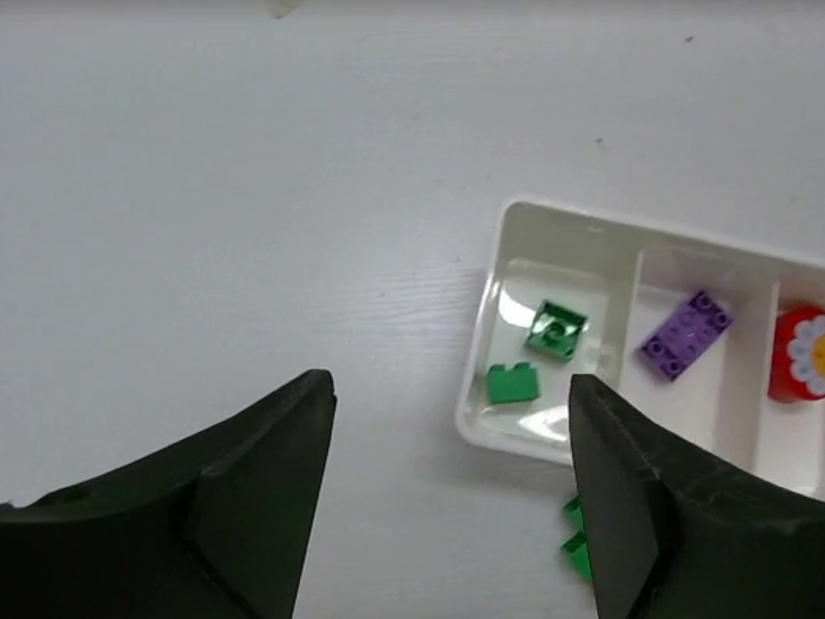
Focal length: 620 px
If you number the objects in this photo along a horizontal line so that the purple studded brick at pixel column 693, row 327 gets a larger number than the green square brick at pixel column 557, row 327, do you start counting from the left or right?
left

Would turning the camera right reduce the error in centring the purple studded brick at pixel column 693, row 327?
yes

